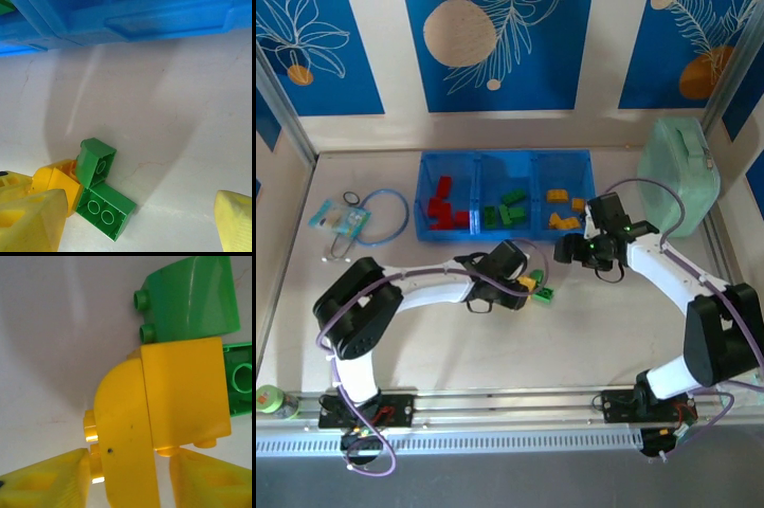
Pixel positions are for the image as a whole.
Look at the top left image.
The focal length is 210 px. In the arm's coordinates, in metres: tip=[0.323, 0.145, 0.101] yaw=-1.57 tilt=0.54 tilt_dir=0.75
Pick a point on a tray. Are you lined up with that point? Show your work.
Tray: at (128, 21)
Spot straight below the gripper: (179, 158)
Offset right in the picture ≈ -0.024 m
Offset up in the picture ≈ 0.096 m
Picture right, in the arm's axes = (cos(yaw), sin(yaw)) = (cos(-1.57), sin(-1.57)) = (0.001, -1.000)
Picture up, in the arm's axes = (-sin(yaw), cos(yaw)) = (1.000, 0.001)
Move = offset right · picture right + offset up · picture up = -0.024 · (0.001, -1.000) + 0.096 · (1.000, 0.001) = (0.096, 0.024) m
New position = tip + move = (0.323, 0.145) + (0.096, 0.024) = (0.419, 0.169) m
Distance to move = √(0.096² + 0.024²) = 0.099 m
Lined up (within 0.02 m)? 0.099 ≥ 0.02, so no
